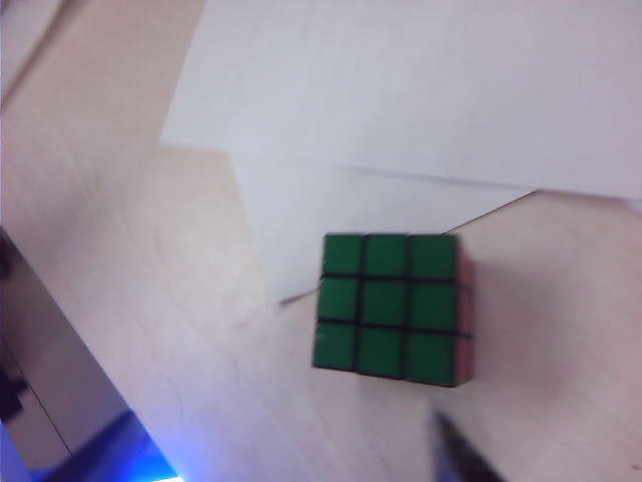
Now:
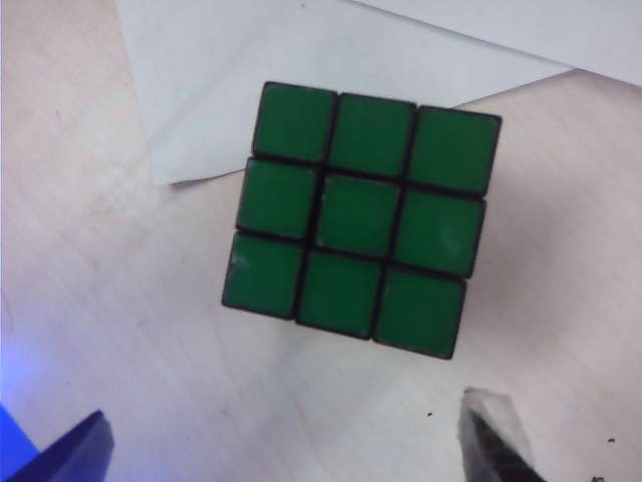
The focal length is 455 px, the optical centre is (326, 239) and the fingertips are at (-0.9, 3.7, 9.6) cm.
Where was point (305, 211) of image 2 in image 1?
[354, 302]
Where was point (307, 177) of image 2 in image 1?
[353, 283]
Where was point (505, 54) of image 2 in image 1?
[486, 187]
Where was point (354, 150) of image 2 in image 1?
[377, 264]
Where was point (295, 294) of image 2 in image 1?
[354, 354]
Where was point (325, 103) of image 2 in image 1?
[358, 241]
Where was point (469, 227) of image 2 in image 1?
[451, 300]
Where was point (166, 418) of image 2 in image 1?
[287, 474]
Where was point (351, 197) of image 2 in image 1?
[380, 290]
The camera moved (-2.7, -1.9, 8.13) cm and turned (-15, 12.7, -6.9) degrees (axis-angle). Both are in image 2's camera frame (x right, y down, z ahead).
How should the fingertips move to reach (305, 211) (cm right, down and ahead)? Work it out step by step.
Same point in image 1: (354, 302)
Lens distortion: small
Corrected for the turn = (354, 302) rotated by (15, -12.7, 6.9) degrees = (252, 179)
Shift in x = 252 - 305 = -53 px
Pixels from centre = 252 - 326 = -74 px
Depth = (focal length × move right - pixels from centre × move ahead) / shift = (455 × (-2.7) - (-74) × 8.13) / (-53) = (-1228.5 - (-601.62)) / (-53) = -626.88 / (-53) = 11.8 cm
Right of the camera = (x - centre x) × depth / focal length = (305 - 326) × 11.8 / 455 = -0.5 cm
Down from the camera = (y - centre y) × depth / focal length = (211 - 239) × 11.8 / 455 = -0.7 cm
From the fingertips = (right, down, depth) - fingertips = (-0.5, -0.7, 11.8) - (-0.9, 3.7, 9.6) = (0.4, -4.4, 2.2) cm
Between the fingers? no
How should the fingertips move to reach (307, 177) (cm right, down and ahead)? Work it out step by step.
Same point in image 1: (353, 283)
Lens distortion: small
Corrected for the turn = (353, 283) rotated by (15, -12.7, 6.9) degrees = (253, 159)
Shift in x = 253 - 307 = -54 px
Pixels from centre = 253 - 326 = -73 px
Depth = (focal length × move right - pixels from centre × move ahead) / shift = (455 × (-2.7) - (-73) × 8.13) / (-54) = (-1228.5 - (-593.49)) / (-54) = -635.01 / (-54) = 11.8 cm
Right of the camera = (x - centre x) × depth / focal length = (307 - 326) × 11.8 / 455 = -0.5 cm
Down from the camera = (y - centre y) × depth / focal length = (177 - 239) × 11.8 / 455 = -1.6 cm
From the fingertips = (right, down, depth) - fingertips = (-0.5, -1.6, 11.8) - (-0.9, 3.7, 9.6) = (0.4, -5.3, 2.2) cm
Between the fingers? no
